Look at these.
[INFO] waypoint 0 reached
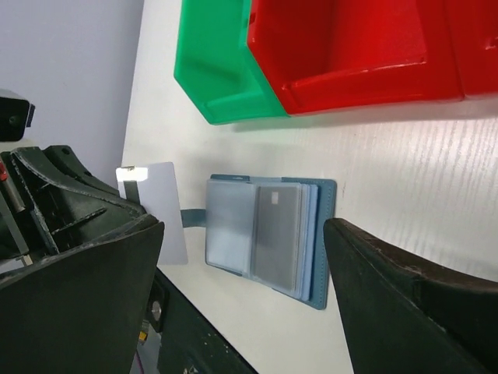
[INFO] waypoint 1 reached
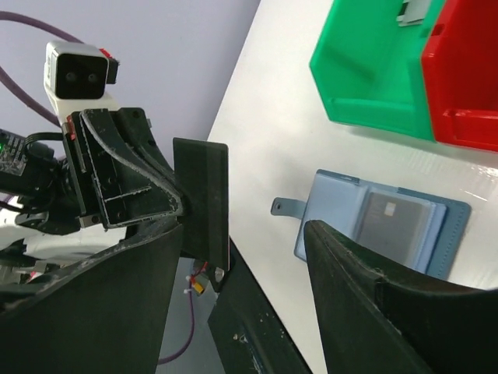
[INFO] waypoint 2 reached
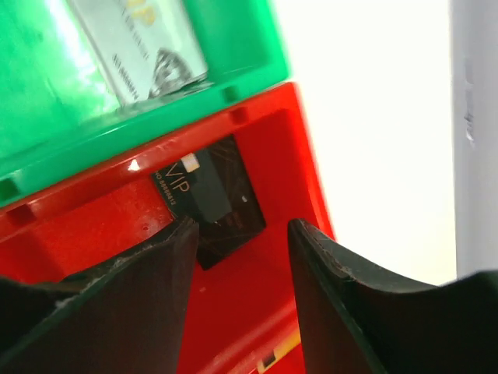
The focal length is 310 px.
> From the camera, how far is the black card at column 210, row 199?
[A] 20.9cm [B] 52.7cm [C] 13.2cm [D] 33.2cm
[A]
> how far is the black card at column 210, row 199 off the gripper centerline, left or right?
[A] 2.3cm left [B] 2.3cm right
[A]
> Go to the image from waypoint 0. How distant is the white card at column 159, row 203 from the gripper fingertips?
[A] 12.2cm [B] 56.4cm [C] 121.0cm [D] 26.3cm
[A]
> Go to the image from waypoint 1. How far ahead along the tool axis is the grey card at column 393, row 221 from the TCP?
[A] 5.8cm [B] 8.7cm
[A]
